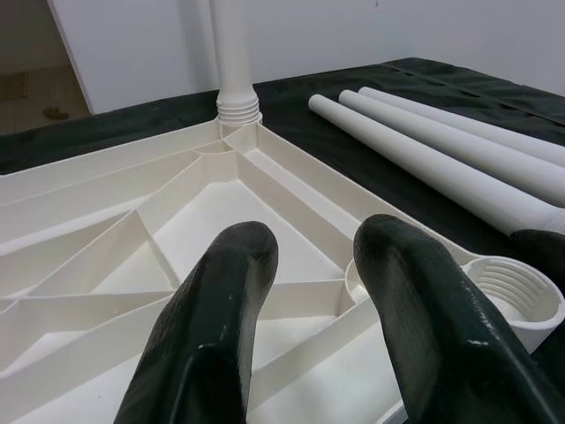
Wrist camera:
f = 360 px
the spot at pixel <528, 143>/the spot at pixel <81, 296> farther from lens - The spot at pixel <528, 143>
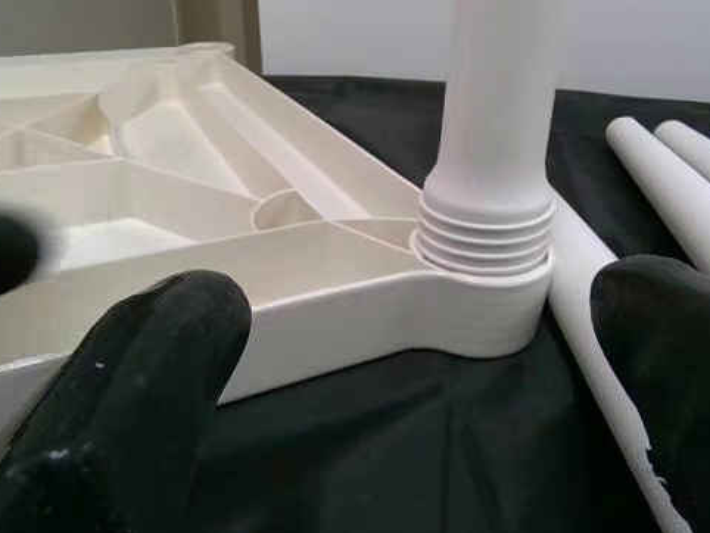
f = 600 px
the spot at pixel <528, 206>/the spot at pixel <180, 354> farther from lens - The spot at pixel <528, 206>
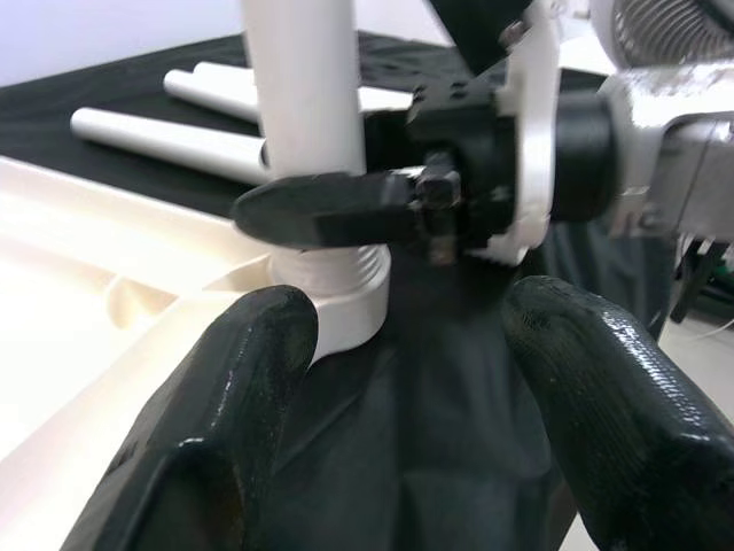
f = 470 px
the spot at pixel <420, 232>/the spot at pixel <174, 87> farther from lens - The spot at pixel <174, 87>
